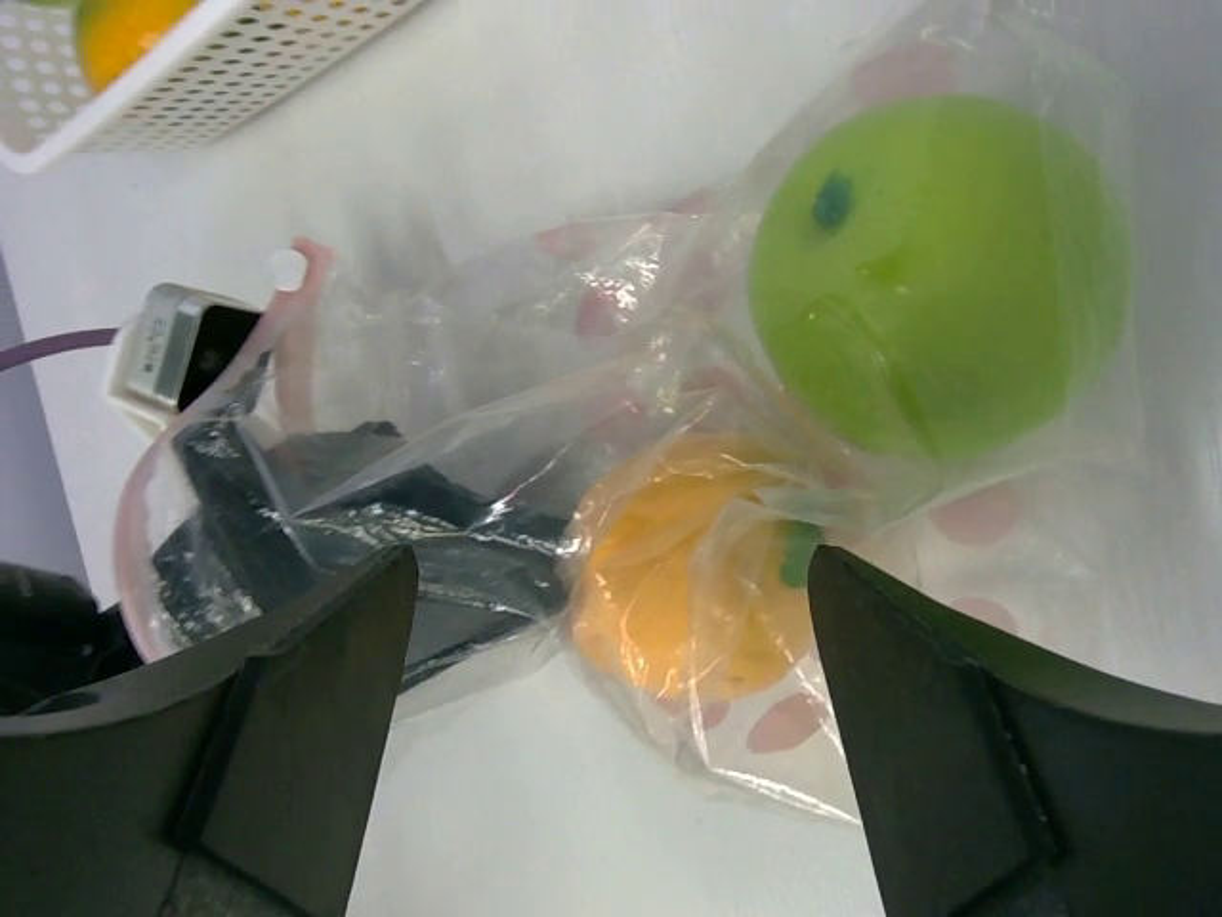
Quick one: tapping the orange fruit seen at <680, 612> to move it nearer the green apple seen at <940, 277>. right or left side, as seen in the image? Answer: Left
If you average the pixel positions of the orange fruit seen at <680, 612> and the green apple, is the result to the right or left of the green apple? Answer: Left
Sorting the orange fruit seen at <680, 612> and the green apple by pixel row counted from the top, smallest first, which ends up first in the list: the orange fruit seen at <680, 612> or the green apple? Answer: The green apple
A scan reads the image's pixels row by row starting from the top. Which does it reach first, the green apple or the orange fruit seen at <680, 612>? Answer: The green apple
